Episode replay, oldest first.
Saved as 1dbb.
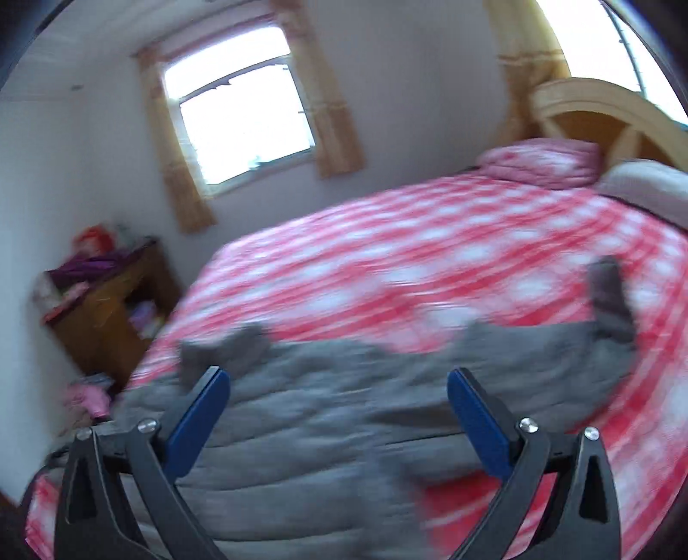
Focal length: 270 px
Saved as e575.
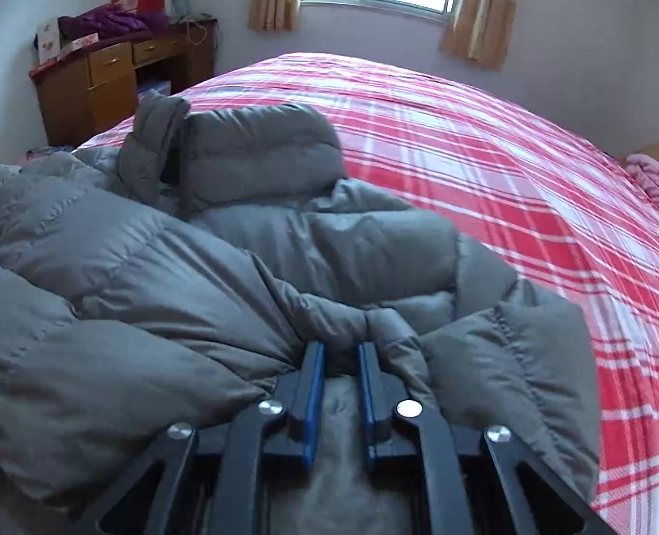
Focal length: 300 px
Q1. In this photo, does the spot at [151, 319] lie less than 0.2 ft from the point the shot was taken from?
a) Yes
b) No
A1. b

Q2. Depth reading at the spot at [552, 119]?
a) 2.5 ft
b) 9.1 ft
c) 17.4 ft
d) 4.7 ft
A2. d

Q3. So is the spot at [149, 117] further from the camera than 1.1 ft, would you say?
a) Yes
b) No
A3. b

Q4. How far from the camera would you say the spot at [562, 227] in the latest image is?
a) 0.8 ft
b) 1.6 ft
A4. a

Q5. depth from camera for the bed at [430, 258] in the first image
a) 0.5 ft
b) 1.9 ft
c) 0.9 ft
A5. b

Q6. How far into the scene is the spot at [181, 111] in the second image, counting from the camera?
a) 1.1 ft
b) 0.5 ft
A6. b

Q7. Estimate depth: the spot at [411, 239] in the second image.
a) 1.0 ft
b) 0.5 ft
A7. b

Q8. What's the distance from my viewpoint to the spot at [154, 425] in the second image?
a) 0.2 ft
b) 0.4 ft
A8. a

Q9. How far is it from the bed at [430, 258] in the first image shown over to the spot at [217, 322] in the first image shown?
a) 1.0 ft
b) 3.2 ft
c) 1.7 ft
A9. c

